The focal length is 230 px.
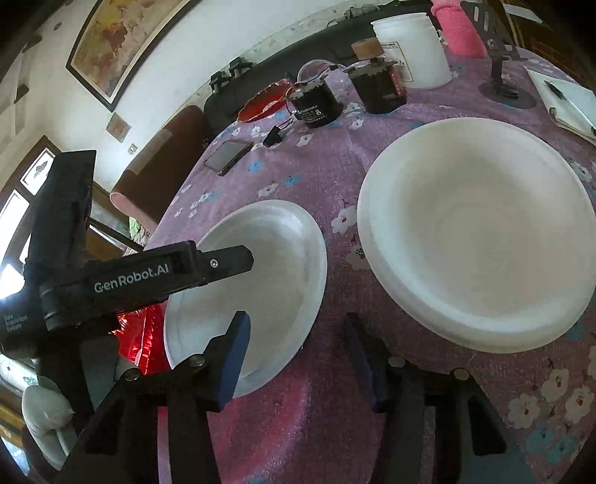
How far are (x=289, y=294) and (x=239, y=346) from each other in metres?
0.06

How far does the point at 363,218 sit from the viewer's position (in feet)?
0.34

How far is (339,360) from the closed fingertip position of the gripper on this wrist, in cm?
3.4

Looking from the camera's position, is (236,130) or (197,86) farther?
(197,86)

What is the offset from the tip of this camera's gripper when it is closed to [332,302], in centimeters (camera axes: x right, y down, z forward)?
(2.3, -0.8, 1.0)

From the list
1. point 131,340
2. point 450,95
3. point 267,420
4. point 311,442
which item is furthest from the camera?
point 131,340

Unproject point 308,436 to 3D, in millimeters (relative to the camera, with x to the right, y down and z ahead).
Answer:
(8, 101, 100)

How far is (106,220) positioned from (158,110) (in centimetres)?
185.2

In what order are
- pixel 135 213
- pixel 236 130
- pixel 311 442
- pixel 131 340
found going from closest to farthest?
pixel 311 442 < pixel 131 340 < pixel 236 130 < pixel 135 213

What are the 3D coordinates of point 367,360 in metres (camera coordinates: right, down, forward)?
(0.027, 0.038, 0.076)

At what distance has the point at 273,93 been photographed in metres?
0.47

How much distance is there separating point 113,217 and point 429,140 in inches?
140.99

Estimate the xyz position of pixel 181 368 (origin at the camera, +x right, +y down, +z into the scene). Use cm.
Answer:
(-4.2, 4.1, 7.0)

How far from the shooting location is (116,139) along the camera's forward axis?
169.3 cm

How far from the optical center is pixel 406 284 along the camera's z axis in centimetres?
8.0

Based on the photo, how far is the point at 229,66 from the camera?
113.8 cm

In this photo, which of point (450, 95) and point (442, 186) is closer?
point (442, 186)

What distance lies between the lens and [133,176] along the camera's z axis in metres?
1.03

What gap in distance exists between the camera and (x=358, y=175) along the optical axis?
0.18 m

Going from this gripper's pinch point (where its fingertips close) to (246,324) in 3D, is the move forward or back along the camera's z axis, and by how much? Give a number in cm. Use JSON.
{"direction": "back", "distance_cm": 2.3}

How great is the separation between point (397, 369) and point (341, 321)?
62 millimetres

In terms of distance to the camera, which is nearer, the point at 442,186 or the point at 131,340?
the point at 442,186

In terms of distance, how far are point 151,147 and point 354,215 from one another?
5.002 ft

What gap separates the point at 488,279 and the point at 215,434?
209mm

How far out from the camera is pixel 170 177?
1.25 m

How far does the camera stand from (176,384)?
0.06m

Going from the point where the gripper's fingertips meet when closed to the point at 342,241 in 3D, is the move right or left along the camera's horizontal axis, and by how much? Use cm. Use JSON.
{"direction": "right", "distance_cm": 3.3}
